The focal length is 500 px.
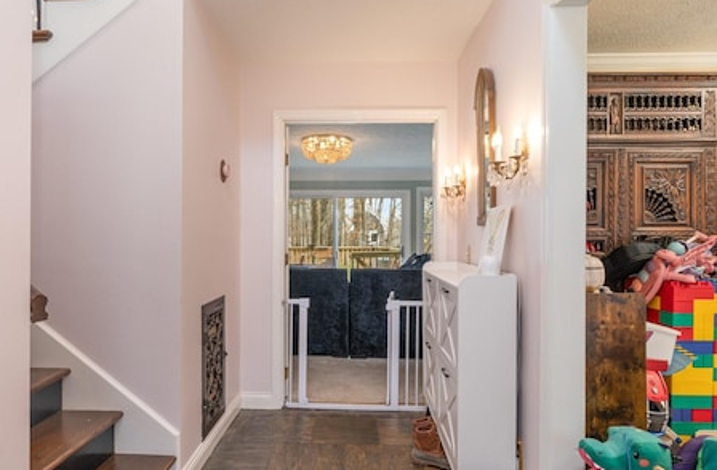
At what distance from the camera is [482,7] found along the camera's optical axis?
282 cm

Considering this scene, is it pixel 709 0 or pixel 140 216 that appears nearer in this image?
pixel 140 216

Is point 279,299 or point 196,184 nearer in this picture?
point 196,184

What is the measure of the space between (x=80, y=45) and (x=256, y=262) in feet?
5.96

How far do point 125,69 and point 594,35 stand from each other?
2978 millimetres

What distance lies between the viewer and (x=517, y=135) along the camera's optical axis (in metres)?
2.30

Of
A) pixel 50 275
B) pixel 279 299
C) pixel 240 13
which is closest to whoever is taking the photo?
pixel 50 275

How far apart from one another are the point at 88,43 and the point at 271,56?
4.57 feet

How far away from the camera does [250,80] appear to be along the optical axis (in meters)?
3.69

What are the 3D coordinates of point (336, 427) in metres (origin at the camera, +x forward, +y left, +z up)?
(3.26, 0.15, -1.28)

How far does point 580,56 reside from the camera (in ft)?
6.29

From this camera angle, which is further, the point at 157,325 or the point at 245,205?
the point at 245,205

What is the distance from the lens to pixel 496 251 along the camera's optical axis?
237cm

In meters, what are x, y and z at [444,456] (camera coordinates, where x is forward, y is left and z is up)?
(2.73, -0.47, -1.22)

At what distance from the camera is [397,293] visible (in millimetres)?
4942

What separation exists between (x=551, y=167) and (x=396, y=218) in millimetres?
7606

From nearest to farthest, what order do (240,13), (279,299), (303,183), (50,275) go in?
(50,275), (240,13), (279,299), (303,183)

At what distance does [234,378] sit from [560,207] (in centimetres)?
255

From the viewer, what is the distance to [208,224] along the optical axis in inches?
112

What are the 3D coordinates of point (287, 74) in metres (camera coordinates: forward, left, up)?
(3.70, 0.54, 1.19)

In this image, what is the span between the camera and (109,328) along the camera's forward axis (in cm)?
235

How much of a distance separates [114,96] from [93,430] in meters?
1.54

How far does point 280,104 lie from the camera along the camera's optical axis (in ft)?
12.1
